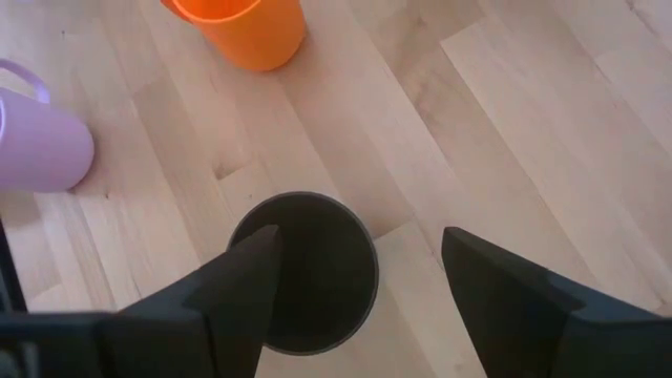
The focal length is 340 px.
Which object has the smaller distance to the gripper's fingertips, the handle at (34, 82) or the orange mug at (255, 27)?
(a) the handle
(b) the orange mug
b
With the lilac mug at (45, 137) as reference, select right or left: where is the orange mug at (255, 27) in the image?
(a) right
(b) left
a
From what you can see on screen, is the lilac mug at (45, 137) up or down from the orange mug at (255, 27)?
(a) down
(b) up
a
